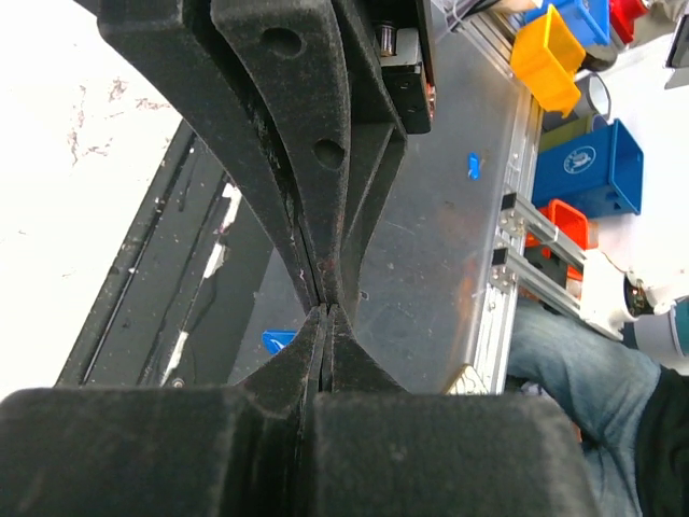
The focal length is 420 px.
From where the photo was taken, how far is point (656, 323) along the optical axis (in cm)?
155.6

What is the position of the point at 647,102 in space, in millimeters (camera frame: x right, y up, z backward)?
(1713, 917, -2379)

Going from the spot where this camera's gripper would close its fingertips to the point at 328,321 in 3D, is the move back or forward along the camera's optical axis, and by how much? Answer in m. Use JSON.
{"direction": "back", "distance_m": 0.020}

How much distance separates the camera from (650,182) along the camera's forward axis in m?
2.179

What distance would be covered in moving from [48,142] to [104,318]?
0.161 metres

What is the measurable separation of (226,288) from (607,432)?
851 millimetres

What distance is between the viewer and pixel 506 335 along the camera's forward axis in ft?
2.396

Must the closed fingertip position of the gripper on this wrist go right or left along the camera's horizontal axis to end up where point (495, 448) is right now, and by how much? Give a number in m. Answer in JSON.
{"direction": "right", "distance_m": 0.017}

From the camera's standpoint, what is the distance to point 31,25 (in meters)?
0.366

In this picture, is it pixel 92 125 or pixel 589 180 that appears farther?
pixel 589 180

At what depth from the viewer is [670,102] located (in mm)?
2276

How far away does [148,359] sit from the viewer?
0.392 m

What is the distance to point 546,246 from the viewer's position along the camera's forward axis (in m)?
0.832

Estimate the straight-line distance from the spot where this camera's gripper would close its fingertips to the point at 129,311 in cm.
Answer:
31.1

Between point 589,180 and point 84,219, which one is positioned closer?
point 84,219

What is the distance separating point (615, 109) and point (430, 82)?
9.831 feet

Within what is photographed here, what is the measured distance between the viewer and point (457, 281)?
66.8 centimetres

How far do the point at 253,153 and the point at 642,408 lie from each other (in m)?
1.020

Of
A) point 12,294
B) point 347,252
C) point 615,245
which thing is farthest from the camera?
point 615,245

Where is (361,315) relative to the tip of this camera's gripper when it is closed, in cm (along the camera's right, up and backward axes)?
(2.4, -4.8, -39.7)

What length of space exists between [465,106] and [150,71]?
2.383 ft

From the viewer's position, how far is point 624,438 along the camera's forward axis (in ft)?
2.754

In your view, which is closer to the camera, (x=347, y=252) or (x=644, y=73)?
(x=347, y=252)

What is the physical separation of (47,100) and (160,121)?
0.308ft

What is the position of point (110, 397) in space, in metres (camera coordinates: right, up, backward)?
(-0.019, -0.011, -0.034)

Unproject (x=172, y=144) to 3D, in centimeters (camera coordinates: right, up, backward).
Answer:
(-17.8, 12.1, -42.8)

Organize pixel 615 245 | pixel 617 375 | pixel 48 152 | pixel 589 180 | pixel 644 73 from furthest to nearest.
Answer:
pixel 644 73, pixel 615 245, pixel 589 180, pixel 617 375, pixel 48 152
